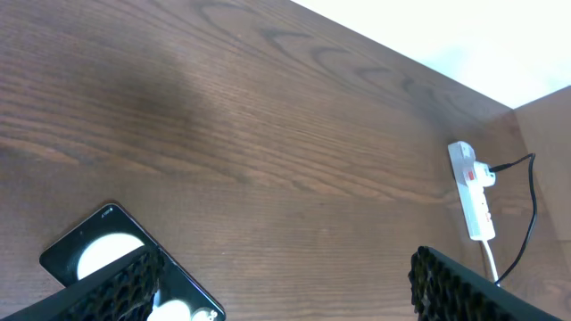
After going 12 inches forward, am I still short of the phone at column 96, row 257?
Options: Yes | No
No
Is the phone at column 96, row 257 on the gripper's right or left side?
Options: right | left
left
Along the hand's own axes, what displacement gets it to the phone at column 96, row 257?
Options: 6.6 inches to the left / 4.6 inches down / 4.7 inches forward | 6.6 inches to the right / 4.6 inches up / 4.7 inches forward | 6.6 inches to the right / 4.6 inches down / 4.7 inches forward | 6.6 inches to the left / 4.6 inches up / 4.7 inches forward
6.6 inches to the left / 4.6 inches down / 4.7 inches forward
